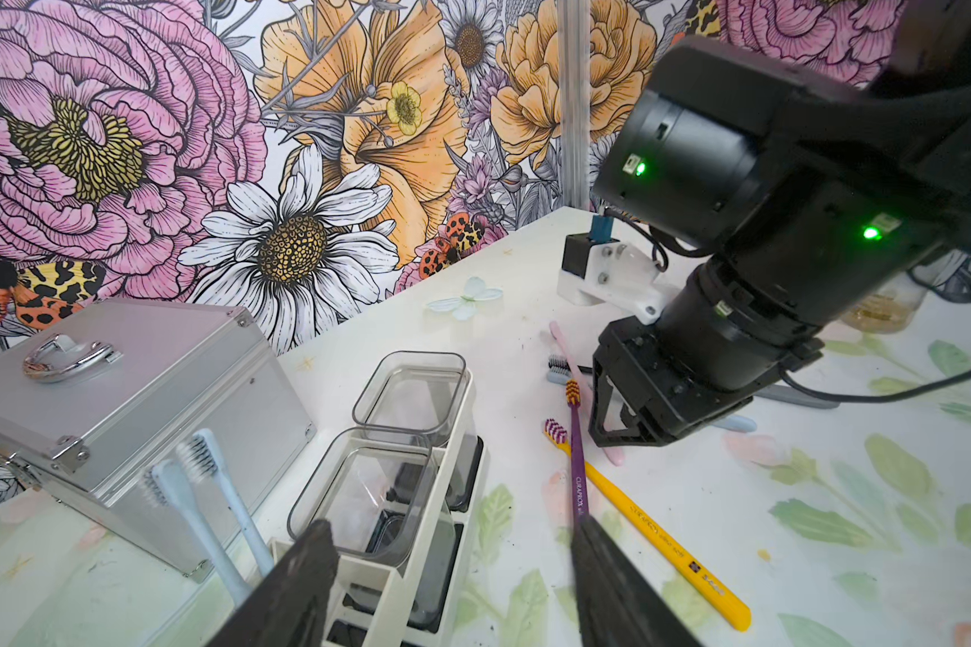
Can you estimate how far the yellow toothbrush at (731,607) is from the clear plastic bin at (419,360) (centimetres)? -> 25.7 centimetres
